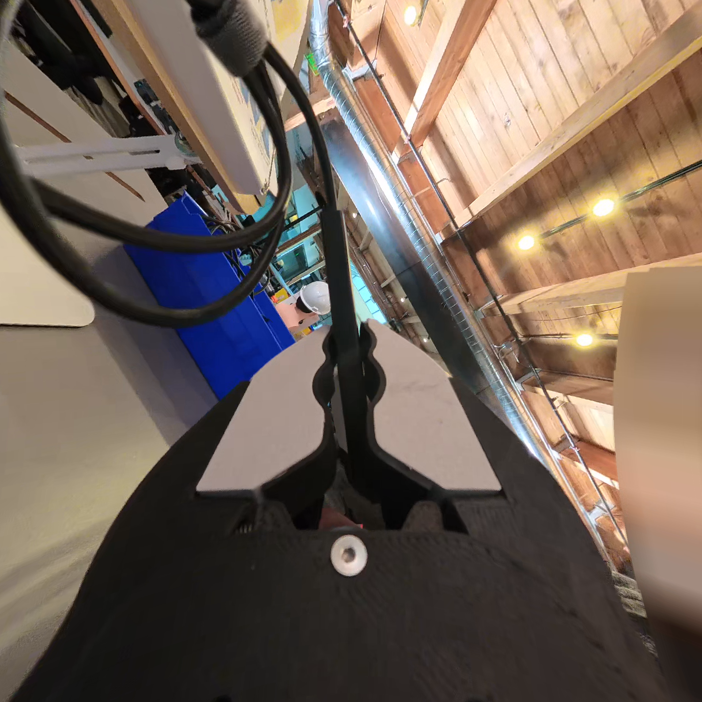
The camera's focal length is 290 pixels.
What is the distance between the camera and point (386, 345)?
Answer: I'd estimate 11 cm.
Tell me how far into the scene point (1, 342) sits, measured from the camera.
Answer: About 16 cm.
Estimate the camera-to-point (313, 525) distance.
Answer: Roughly 20 cm from the viewpoint.
